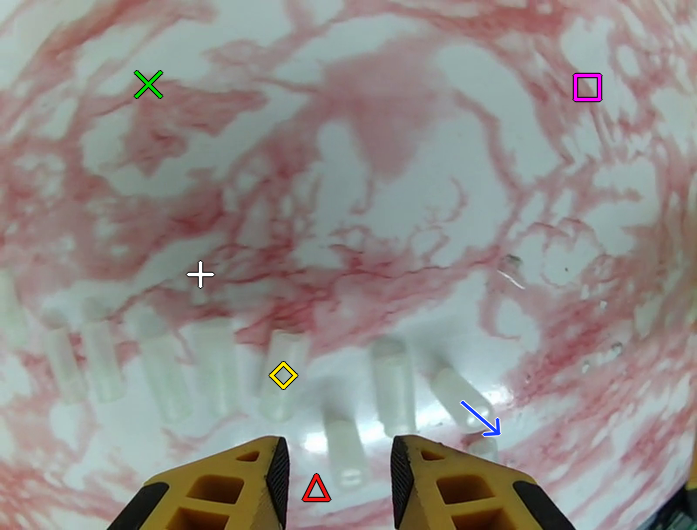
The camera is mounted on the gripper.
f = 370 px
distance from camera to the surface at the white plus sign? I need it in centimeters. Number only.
14.2
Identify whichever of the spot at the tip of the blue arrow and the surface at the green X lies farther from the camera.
spot at the tip of the blue arrow
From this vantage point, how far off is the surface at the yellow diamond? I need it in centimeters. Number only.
15.0
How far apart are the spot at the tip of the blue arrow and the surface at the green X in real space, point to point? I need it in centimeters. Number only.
24.0
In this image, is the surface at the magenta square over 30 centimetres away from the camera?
no
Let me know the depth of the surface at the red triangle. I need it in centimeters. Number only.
15.9
